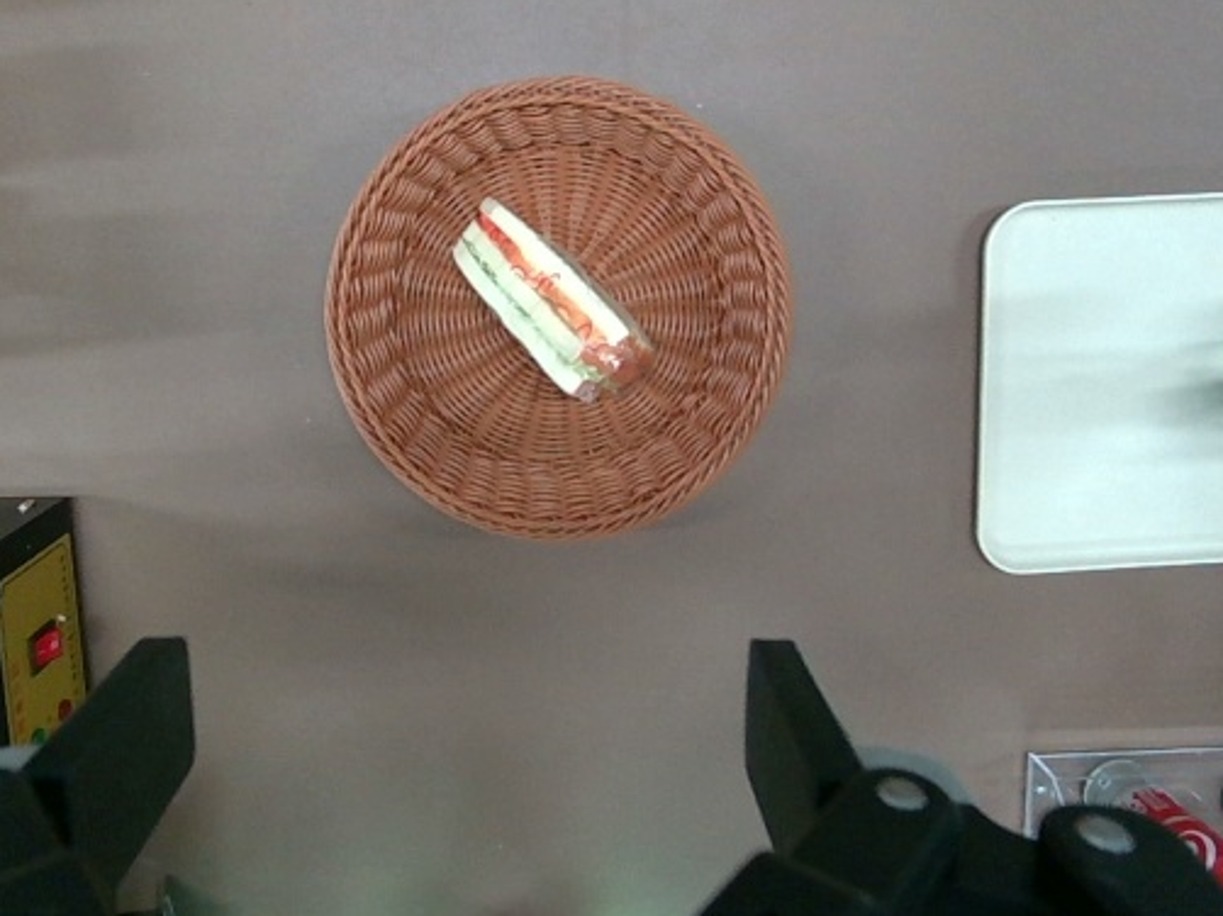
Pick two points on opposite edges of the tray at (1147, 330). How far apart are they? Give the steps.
Actual size ≈ 25.5 cm
Edges: (1147, 198), (1147, 566)
Apparent size = 566 − 198 = 368 px
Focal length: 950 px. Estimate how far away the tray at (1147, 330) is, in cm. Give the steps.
Distance = focal length × actual size / apparent size = 950 × 25.5 / 368 = 65.8 cm
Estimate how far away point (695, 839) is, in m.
0.68
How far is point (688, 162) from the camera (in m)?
0.57
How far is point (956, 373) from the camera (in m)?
0.64
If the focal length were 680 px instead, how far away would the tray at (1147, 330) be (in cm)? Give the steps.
Distance = focal length × actual size / apparent size = 680 × 25.5 / 368 = 47.1 cm
